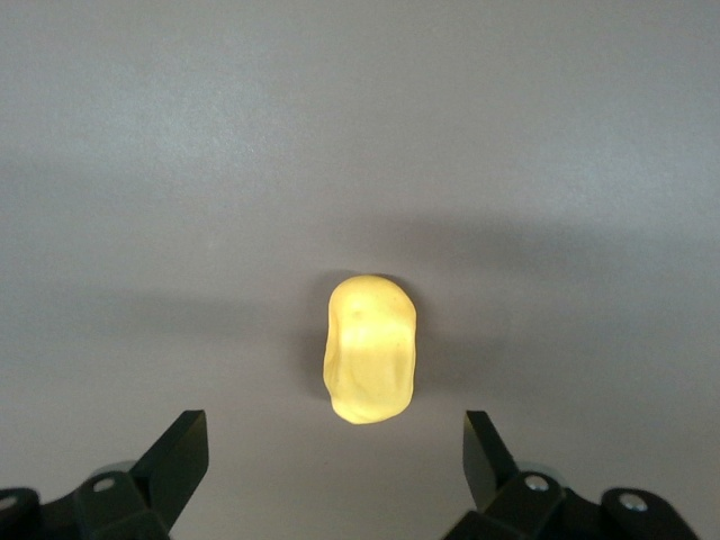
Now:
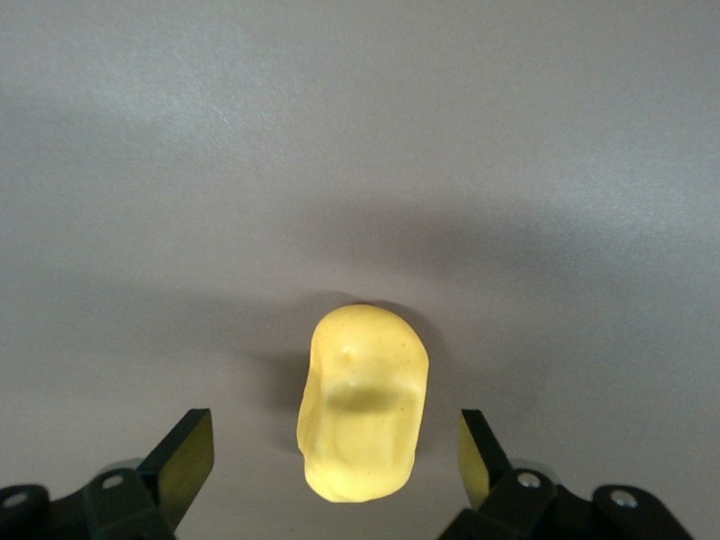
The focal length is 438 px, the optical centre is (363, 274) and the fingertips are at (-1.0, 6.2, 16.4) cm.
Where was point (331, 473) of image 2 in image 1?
[352, 398]
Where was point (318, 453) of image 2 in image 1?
[341, 383]
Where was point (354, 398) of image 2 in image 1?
[364, 341]
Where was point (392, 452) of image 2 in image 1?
[394, 379]
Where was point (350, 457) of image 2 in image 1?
[364, 384]
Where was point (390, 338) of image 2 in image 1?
[385, 295]
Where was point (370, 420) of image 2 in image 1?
[376, 355]
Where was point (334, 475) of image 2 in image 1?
[354, 399]
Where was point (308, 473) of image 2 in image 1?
[334, 401]
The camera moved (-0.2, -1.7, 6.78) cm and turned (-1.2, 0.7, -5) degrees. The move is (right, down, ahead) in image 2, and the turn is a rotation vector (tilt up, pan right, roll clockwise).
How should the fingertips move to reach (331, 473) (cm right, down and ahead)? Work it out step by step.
In image 1: (352, 398)
Lens distortion: small
With the camera's turn undone = (352, 398) rotated by (1.2, -0.7, 5) degrees = (336, 387)
Parallax in y = 387 - 473 = -86 px
Pixels from centre = 387 - 274 = 113 px
Depth = (focal length * move down - pixels from centre * move ahead) / parallax = (438 * (-1.7) - 113 * 6.78) / (-86) = (-744.6 - 766.14) / (-86) = -1510.74 / (-86) = 17.6 cm
Right of the camera = (x - centre x) * depth / focal length = (331 - 363) * 17.6 / 438 = -1.3 cm
Down from the camera = (y - centre y) * depth / focal length = (473 - 274) * 17.6 / 438 = 8.0 cm
Offset = (right, down, depth) - fingertips = (-1.3, 8.0, 17.6) - (-1.0, 6.2, 16.4) = (-0.3, 1.8, 1.2) cm
Would closing now pinch that exact spot? no
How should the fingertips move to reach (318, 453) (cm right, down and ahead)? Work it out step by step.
In image 1: (341, 383)
Lens distortion: small
With the camera's turn undone = (341, 383) rotated by (1.2, -0.7, 5) degrees = (327, 371)
Parallax in y = 371 - 453 = -82 px
Pixels from centre = 371 - 274 = 97 px
Depth = (focal length * move down - pixels from centre * move ahead) / parallax = (438 * (-1.7) - 97 * 6.78) / (-82) = (-744.6 - 657.66) / (-82) = -1402.26 / (-82) = 17.1 cm
Right of the camera = (x - centre x) * depth / focal length = (318 - 363) * 17.1 / 438 = -1.8 cm
Down from the camera = (y - centre y) * depth / focal length = (453 - 274) * 17.1 / 438 = 7.0 cm
Offset = (right, down, depth) - fingertips = (-1.8, 7.0, 17.1) - (-1.0, 6.2, 16.4) = (-0.8, 0.8, 0.7) cm
Would closing now pinch that exact spot? maybe
